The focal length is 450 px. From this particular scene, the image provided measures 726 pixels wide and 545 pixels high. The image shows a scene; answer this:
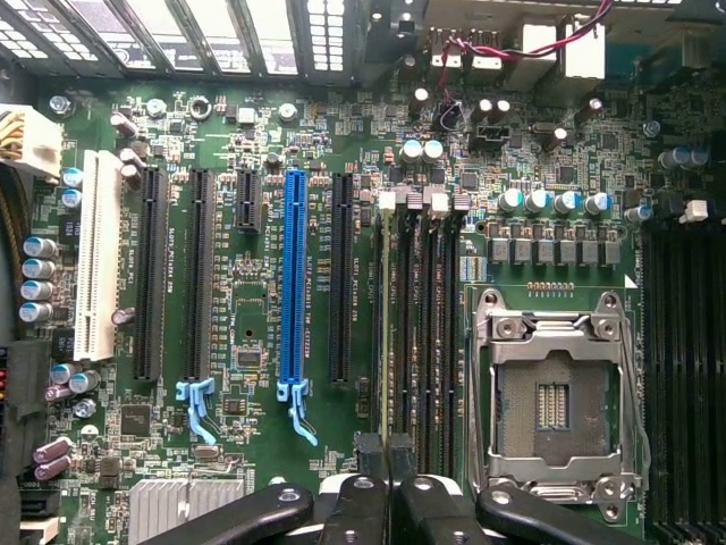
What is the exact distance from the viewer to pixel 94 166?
0.600 feet

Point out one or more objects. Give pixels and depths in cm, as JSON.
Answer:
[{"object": "ram", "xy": [385, 341], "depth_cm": 19.4}]

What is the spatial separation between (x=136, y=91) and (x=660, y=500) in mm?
299

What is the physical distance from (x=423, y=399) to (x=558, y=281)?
0.082m

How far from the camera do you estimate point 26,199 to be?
19.0 centimetres

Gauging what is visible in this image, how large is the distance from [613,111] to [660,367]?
12.2 cm

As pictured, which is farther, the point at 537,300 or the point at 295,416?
the point at 537,300

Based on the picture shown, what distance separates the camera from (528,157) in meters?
0.207

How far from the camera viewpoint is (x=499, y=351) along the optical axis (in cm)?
19.3

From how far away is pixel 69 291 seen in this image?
7.58 inches

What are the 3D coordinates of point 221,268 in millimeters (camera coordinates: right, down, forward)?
(-62, -4, 197)

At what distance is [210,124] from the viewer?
0.200m

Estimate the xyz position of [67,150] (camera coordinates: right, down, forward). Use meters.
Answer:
(-0.131, -0.056, 0.196)

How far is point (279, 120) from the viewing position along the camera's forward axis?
0.202 m

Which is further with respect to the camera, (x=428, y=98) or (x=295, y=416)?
(x=428, y=98)

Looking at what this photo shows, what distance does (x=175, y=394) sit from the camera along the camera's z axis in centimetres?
19.3

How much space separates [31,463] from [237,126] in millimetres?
164
